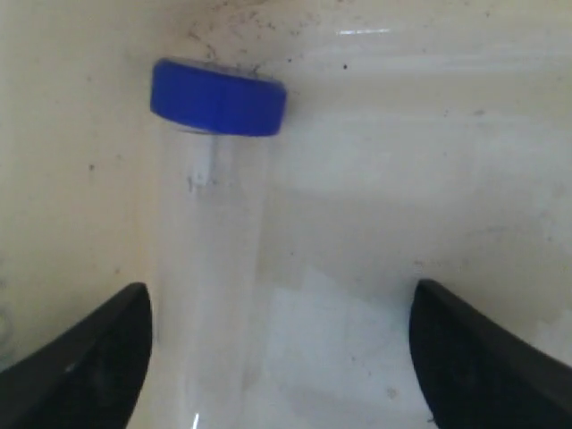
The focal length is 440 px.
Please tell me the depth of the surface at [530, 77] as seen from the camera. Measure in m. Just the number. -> 0.105
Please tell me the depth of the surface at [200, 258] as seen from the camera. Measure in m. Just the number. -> 0.141
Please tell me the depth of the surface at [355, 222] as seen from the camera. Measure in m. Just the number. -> 0.124
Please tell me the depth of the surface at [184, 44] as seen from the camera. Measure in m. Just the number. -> 0.122
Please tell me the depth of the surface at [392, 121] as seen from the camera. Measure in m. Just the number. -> 0.117
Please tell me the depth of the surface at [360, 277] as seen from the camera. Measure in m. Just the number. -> 0.127
